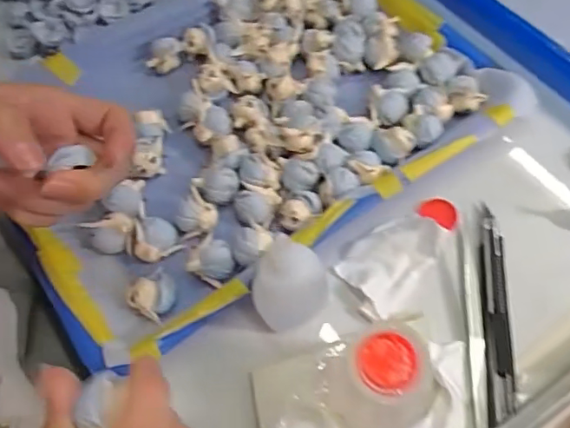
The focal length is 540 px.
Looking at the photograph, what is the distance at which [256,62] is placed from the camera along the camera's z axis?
0.408 metres

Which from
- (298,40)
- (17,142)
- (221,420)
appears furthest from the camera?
(298,40)

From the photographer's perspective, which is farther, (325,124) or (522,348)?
(325,124)

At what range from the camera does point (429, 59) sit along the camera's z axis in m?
0.394

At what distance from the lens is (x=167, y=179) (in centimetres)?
38.2

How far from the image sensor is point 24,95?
0.877 feet

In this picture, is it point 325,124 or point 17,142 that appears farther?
point 325,124

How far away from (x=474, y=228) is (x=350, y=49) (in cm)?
16.0

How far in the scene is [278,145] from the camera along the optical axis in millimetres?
366

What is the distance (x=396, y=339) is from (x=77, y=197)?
16.6 centimetres

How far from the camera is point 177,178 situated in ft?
1.252

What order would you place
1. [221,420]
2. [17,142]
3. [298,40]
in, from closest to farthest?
[17,142] < [221,420] < [298,40]

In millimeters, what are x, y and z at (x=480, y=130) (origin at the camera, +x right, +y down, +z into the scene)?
(130, -55, 356)

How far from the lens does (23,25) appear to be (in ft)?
1.508

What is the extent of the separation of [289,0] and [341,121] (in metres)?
0.123

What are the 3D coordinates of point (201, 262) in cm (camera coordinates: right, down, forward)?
(-5.1, 3.0, 33.3)

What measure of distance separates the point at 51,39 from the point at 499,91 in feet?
1.132

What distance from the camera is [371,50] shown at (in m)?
0.407

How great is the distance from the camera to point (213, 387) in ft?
1.062

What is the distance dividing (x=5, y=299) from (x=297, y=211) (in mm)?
193

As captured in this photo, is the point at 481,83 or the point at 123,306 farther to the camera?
the point at 481,83

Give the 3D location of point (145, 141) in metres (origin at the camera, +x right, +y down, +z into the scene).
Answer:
(-0.097, -0.051, 0.380)

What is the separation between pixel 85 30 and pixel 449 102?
0.294 metres
